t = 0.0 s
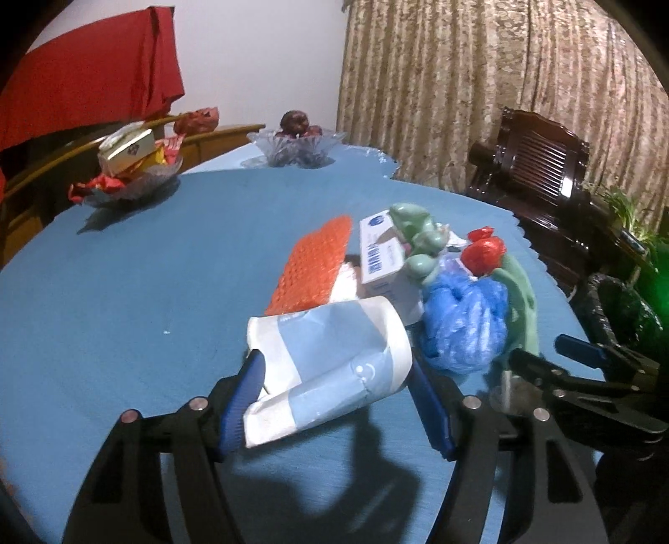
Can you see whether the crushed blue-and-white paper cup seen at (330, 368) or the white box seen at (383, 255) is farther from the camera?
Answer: white box
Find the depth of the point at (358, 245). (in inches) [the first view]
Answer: 12
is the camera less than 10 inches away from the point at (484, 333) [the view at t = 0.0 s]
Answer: Yep
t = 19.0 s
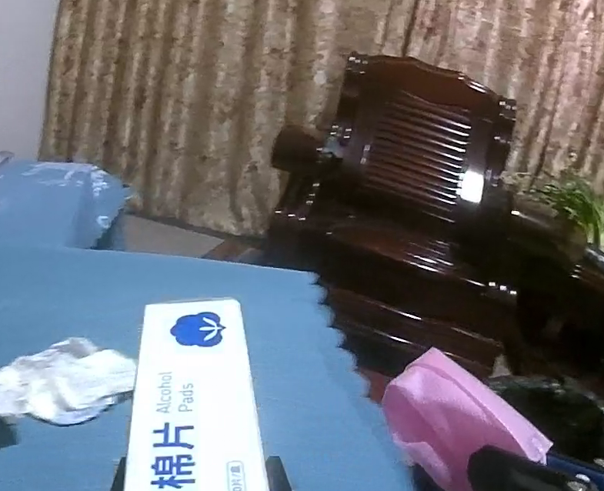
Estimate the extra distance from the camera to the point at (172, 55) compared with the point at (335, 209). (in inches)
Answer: 16
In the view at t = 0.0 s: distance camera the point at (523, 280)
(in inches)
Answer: 7
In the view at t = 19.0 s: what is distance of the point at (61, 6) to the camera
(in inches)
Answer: 83
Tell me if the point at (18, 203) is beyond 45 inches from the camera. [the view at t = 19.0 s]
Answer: Nope
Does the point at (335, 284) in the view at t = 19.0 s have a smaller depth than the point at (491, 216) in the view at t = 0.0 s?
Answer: Nope
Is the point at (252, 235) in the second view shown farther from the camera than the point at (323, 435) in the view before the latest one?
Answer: Yep
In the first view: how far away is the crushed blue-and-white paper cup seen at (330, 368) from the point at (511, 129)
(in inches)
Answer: 77
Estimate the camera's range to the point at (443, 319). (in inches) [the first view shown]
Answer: 7
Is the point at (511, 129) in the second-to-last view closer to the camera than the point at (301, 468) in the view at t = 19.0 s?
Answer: Nope
